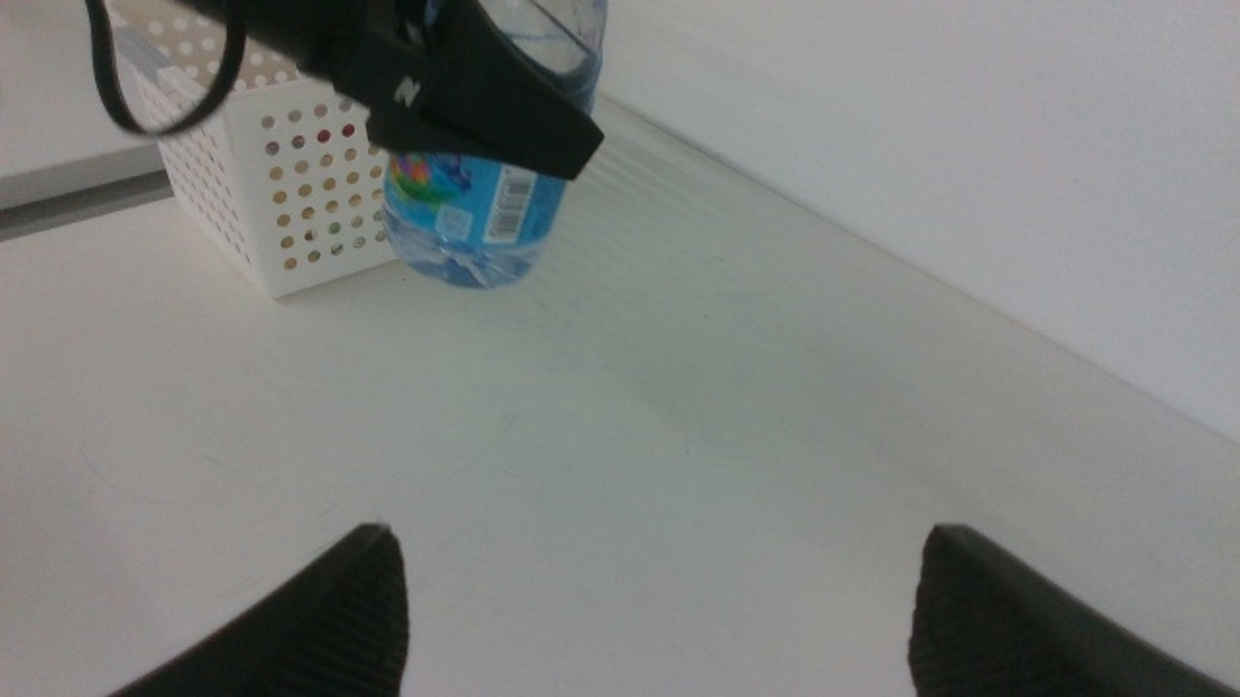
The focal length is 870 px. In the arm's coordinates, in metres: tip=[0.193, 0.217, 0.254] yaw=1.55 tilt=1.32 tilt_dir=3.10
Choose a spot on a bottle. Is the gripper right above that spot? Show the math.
Bottle: at (465, 210)
Where the gripper would land: below the picture
Offset right in the picture ~ -0.056 m
Offset up in the picture ~ 0.191 m
Picture right, in the arm's axes = (cos(yaw), sin(yaw)) = (cos(1.55), sin(1.55)) = (0.021, 1.000)
Picture up, in the arm's axes = (-sin(yaw), cos(yaw)) = (-1.000, 0.021)
Move = offset right * picture right + offset up * picture up = -0.056 * (0.021, 1.000) + 0.191 * (-1.000, 0.021) = (-0.192, -0.052) m
Goal = tip + move = (0.193, 0.217) + (-0.192, -0.052) = (0.001, 0.165) m
Length of the move = sqrt((-0.192)**2 + (-0.052)**2) = 0.199 m
Lined up (within 0.02 m)? 0.199 >= 0.02, so no
